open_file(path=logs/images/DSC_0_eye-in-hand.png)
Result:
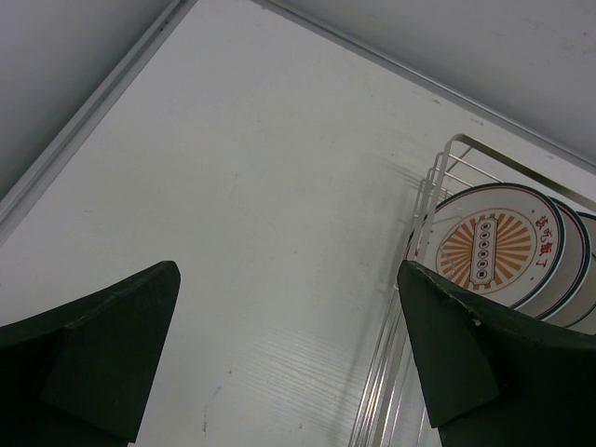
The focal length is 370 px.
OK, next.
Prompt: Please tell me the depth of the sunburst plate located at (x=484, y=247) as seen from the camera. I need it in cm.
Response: Approx. 39.4 cm.

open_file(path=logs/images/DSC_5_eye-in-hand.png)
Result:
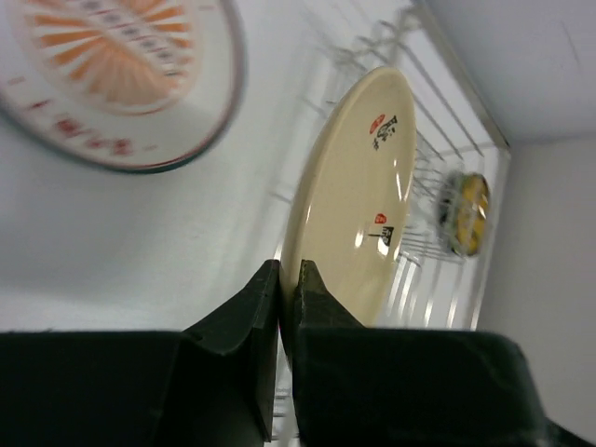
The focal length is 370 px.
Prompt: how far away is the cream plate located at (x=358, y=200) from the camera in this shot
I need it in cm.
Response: Approx. 20.1 cm.

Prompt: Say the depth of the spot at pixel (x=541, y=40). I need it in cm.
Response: Approx. 58.9 cm.

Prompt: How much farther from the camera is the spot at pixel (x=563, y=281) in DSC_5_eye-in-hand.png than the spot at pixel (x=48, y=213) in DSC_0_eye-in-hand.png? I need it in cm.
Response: 37.5 cm.

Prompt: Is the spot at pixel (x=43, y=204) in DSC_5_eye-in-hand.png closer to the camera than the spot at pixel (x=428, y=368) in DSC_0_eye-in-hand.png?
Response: Nope.

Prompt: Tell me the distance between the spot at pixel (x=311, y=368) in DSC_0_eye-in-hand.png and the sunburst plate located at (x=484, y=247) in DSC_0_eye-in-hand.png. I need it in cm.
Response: Approx. 23.0 cm.

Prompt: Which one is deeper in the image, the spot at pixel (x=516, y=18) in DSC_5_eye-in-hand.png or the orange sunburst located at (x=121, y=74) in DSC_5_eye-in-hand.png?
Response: The spot at pixel (x=516, y=18) in DSC_5_eye-in-hand.png.

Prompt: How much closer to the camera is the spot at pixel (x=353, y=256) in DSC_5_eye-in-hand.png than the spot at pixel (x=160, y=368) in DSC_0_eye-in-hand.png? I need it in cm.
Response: 15.1 cm.

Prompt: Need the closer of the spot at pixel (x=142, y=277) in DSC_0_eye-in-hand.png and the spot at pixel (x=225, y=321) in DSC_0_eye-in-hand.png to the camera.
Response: The spot at pixel (x=142, y=277) in DSC_0_eye-in-hand.png.

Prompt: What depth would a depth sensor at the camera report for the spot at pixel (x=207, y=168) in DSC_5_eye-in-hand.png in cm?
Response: Approx. 30.4 cm.

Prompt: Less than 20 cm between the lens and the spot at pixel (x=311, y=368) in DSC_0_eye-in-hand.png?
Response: Nope.

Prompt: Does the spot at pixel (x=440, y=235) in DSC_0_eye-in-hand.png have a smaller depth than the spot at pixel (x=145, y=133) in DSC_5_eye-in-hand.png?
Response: Nope.

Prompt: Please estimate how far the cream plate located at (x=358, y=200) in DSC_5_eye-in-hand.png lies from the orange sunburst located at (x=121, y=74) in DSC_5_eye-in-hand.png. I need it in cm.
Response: Approx. 17.9 cm.

